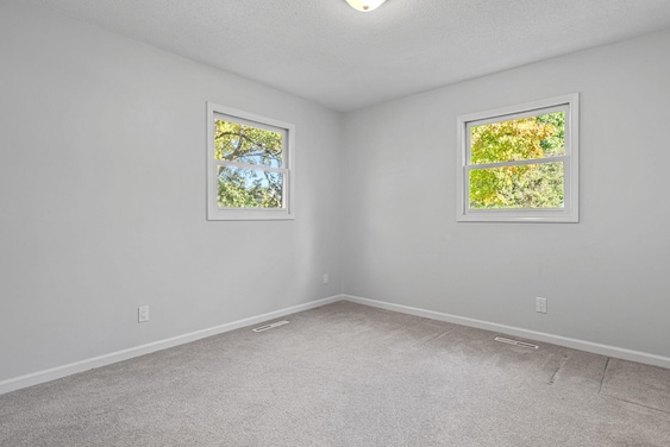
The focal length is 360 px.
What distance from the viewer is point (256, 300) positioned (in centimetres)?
383

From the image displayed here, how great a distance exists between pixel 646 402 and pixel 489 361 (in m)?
0.92

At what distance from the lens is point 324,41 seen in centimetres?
287

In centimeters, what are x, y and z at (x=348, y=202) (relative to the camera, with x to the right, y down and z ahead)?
(17, -28, 477)

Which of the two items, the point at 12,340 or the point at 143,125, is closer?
the point at 12,340

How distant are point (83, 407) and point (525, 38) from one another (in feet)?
12.8

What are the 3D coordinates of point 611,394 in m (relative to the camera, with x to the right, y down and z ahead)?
(1.71, 1.06, 2.25)

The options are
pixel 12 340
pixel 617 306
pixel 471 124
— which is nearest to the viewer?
pixel 12 340

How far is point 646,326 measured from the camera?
8.92ft

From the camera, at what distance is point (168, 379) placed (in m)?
2.51

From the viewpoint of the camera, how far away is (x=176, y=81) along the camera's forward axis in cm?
315

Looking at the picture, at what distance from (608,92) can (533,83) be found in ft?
1.94

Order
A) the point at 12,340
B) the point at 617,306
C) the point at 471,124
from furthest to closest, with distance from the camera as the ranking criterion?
the point at 471,124, the point at 617,306, the point at 12,340

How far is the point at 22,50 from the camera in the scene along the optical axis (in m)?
2.39

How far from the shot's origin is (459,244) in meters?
3.75

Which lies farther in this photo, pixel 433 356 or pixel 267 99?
pixel 267 99

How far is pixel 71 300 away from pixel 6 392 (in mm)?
615

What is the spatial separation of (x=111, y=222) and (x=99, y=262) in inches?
11.7

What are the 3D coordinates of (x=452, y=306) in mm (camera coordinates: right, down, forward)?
(1237, 865, 3809)

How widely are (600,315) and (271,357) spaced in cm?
266

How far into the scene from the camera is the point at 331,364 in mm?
2753

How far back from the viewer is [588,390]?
229 centimetres

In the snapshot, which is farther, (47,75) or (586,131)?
(586,131)
